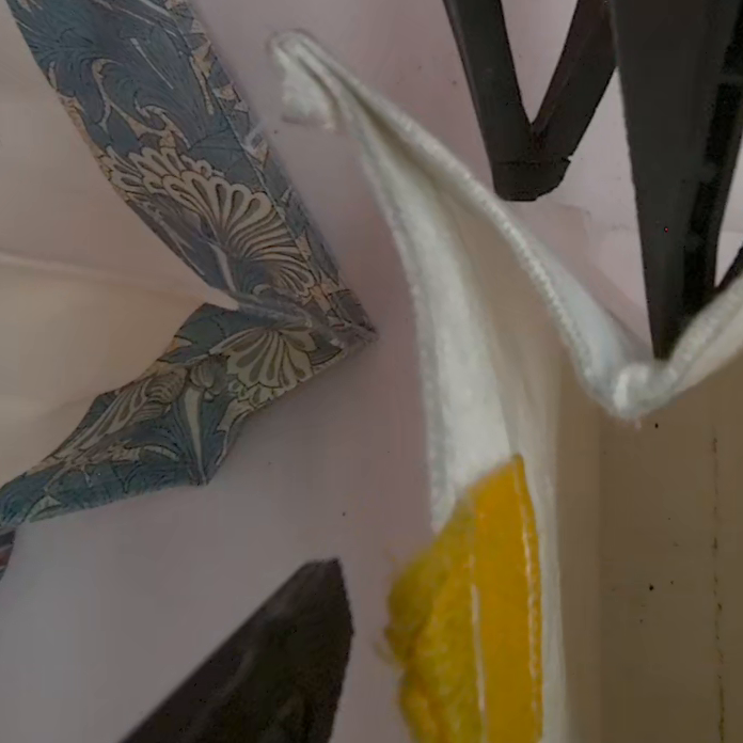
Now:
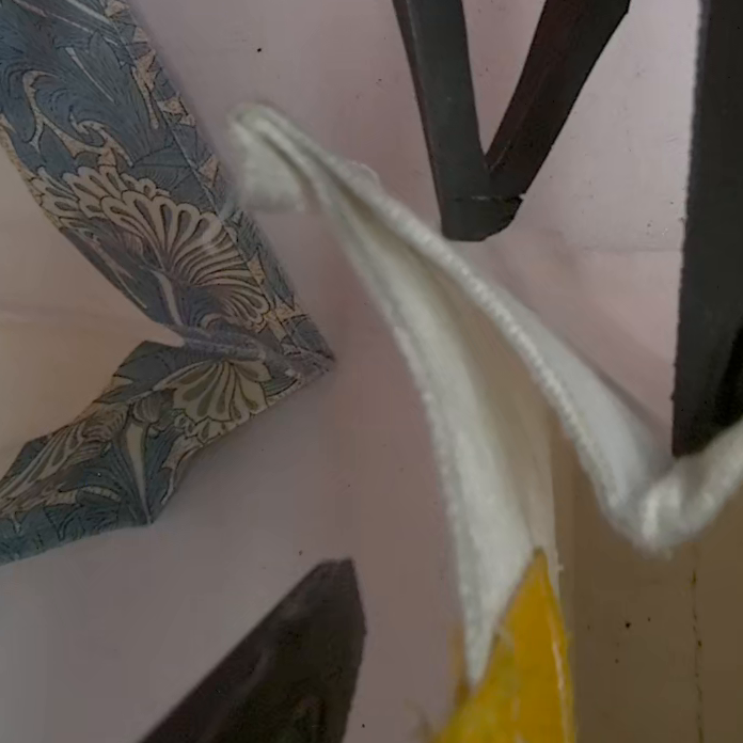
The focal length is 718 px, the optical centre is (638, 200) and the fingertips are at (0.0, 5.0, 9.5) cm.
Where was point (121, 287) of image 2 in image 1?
[181, 255]
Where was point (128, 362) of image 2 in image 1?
[188, 324]
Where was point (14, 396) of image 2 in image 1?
[86, 351]
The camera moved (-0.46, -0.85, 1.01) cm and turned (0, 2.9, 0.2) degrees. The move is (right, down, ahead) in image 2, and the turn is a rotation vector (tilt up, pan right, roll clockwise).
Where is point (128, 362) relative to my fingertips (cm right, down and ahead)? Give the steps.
In image 1: (188, 324)
Lens distortion: small
Corrected for the turn = (188, 324) rotated by (0, -2.9, -0.2) degrees = (136, 330)
Disparity in y = 330 - 362 = -32 px
Pixels from centre = 330 - 200 = 130 px
Depth = (focal length * move down - pixels from centre * move ahead) / disparity = (718 * (-0.85) - 130 * 1.01) / (-32) = (-610.3 - 131.3) / (-32) = -741.6 / (-32) = 23.2 cm
Right of the camera ≈ -16.5 cm
Down from the camera ≈ 4.9 cm
From the fingertips = (right, down, depth) - fingertips = (-16.5, 4.9, 23.2) - (0.0, 5.0, 9.5) = (-16.5, -0.1, 13.7) cm
Between the fingers? no
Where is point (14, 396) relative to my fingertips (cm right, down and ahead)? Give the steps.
In image 1: (86, 351)
Lens distortion: small
Corrected for the turn = (86, 351) rotated by (0, -2.9, -0.2) degrees = (26, 359)
Disparity in y = 359 - 396 = -37 px
Pixels from centre = 359 - 200 = 159 px
Depth = (focal length * move down - pixels from centre * move ahead) / disparity = (718 * (-0.85) - 159 * 1.01) / (-37) = (-610.3 - 160.59) / (-37) = -770.89 / (-37) = 20.8 cm
Right of the camera ≈ -18.2 cm
Down from the camera ≈ 5.3 cm
From the fingertips = (right, down, depth) - fingertips = (-18.2, 5.3, 20.8) - (0.0, 5.0, 9.5) = (-18.2, 0.3, 11.3) cm
Between the fingers? no
